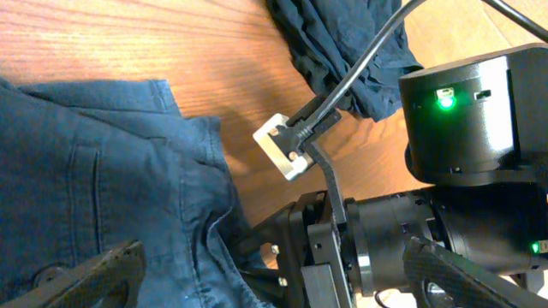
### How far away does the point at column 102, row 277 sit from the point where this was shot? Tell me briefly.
Its depth is about 7.2 centimeters.

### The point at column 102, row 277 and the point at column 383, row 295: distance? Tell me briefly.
About 16.3 centimeters.

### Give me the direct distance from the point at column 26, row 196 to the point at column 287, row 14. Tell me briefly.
Around 34.9 centimeters, point to point.

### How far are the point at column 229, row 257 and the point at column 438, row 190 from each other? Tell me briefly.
That's roughly 14.4 centimeters.

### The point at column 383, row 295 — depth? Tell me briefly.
Its depth is about 17.4 centimeters.

